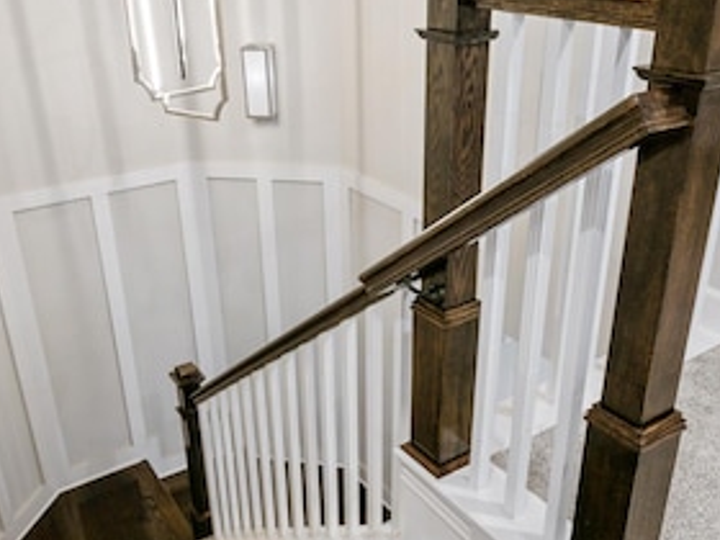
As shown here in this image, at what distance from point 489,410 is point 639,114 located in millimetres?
764

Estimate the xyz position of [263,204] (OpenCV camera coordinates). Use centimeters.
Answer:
(-51, -34, 421)

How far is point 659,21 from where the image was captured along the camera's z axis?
117 cm

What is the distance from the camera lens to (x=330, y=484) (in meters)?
2.30

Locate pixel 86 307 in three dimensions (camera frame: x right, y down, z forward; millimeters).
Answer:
(-1404, 193, 4067)

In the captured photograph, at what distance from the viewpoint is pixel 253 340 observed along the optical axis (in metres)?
4.58

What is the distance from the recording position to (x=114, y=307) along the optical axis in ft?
13.6

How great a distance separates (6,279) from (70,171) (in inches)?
23.0

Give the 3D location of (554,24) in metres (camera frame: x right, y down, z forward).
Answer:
(0.37, -0.46, 1.51)

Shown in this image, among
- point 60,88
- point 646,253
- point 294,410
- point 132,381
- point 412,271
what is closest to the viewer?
point 646,253

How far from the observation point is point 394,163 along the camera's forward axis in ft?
12.1

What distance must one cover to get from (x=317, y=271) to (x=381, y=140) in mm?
933

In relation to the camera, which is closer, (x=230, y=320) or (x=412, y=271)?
(x=412, y=271)

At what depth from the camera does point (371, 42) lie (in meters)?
3.66

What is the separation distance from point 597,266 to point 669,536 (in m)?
0.71

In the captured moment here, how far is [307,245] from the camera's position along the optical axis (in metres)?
4.30

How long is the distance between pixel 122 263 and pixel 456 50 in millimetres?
2905

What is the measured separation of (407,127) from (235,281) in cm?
146

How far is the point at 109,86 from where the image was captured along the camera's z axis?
12.3 feet

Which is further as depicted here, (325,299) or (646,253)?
(325,299)

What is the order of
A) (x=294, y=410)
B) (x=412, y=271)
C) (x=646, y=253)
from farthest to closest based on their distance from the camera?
1. (x=294, y=410)
2. (x=412, y=271)
3. (x=646, y=253)

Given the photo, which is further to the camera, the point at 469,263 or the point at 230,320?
the point at 230,320

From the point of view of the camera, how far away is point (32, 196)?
3.69 meters
